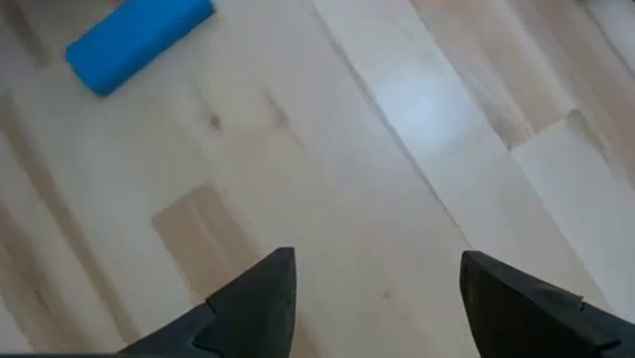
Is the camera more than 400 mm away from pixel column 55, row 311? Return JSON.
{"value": false}
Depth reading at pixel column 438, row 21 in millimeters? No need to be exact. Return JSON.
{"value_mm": 220}
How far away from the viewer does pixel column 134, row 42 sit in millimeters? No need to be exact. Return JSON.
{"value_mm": 218}
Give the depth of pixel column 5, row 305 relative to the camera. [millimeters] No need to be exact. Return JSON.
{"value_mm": 228}
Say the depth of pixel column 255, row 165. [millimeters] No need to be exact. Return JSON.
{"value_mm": 223}
